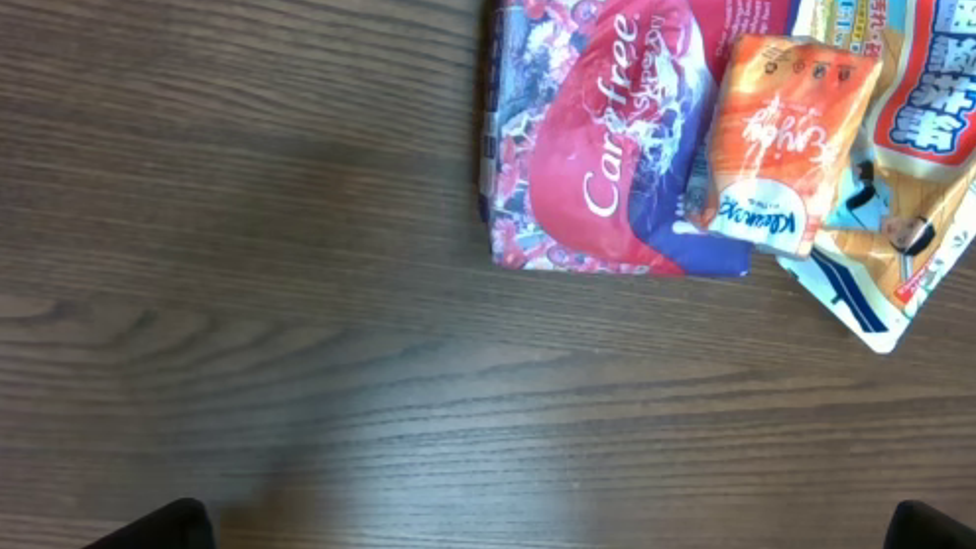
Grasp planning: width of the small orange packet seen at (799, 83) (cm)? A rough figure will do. It measures about 5 centimetres.
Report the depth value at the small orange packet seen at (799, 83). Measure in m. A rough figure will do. 0.23 metres, roughly.
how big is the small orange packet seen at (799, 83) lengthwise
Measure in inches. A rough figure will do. Maybe 3 inches.
